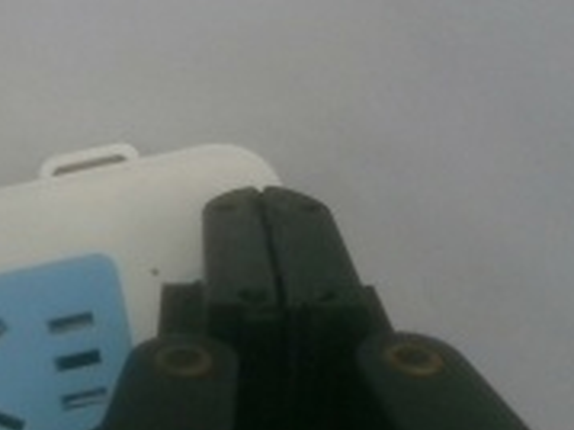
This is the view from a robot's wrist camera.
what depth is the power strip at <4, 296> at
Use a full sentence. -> From where the picture was taken, the power strip at <4, 296> is about 11.4 centimetres away.
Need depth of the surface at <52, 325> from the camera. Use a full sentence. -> The depth of the surface at <52, 325> is 11.4 centimetres.
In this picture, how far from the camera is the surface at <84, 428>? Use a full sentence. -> The distance between the lens and the surface at <84, 428> is 11.3 centimetres.
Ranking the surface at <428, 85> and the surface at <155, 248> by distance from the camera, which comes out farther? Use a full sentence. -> Looking at the surface at <428, 85> and the surface at <155, 248>, the one further back is the surface at <428, 85>.
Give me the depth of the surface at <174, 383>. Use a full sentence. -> In this image, the depth of the surface at <174, 383> is roughly 6.9 centimetres.
